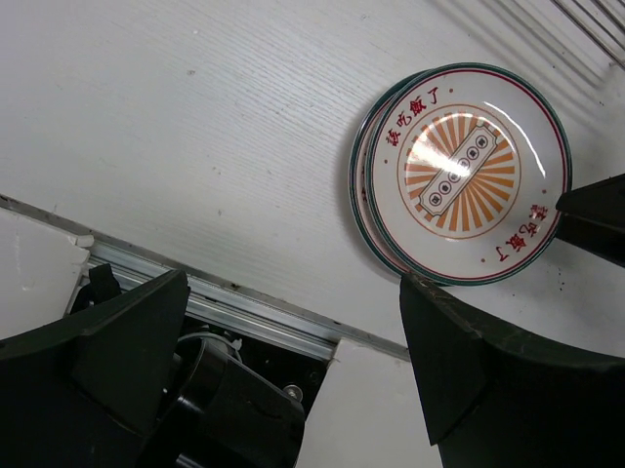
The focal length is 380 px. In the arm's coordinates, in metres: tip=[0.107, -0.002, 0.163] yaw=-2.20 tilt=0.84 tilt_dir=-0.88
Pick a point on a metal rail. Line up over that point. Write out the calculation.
Metal rail: pixel (225, 302)
Going straight down, the gripper lands at: (245, 243)
Gap right in the picture ≈ -0.017 m
Gap up in the picture ≈ -0.047 m
Picture right, in the arm's axes = (cos(yaw), sin(yaw)) = (cos(-2.20), sin(-2.20)) = (-0.589, -0.808)
Picture up, in the arm's axes = (-sin(yaw), cos(yaw)) = (0.808, -0.589)
Move = gap right · picture right + gap up · picture up = -0.017 · (-0.589, -0.808) + (-0.047) · (0.808, -0.589) = (-0.028, 0.041) m
Goal = tip + move = (0.107, -0.002) + (-0.028, 0.041) = (0.079, 0.039) m
Distance to move = √((-0.028)² + 0.041²) = 0.050 m
Lined up before the move (within 0.02 m)? 0.050 ≥ 0.02, so no
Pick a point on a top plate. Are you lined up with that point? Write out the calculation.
Top plate: pixel (459, 171)
Going straight down, the gripper lands at: (245, 243)
Gap right in the picture ≈ 0.184 m
Gap up in the picture ≈ 0.060 m
Picture right, in the arm's axes = (cos(yaw), sin(yaw)) = (cos(-2.20), sin(-2.20)) = (-0.589, -0.808)
Picture up, in the arm's axes = (-sin(yaw), cos(yaw)) = (0.808, -0.589)
Move = gap right · picture right + gap up · picture up = 0.184 · (-0.589, -0.808) + 0.060 · (0.808, -0.589) = (-0.060, -0.184) m
Goal = tip + move = (0.107, -0.002) + (-0.060, -0.184) = (0.047, -0.186) m
Distance to move = √((-0.060)² + (-0.184)²) = 0.194 m
Lined up (within 0.02 m)? 0.194 ≥ 0.02, so no
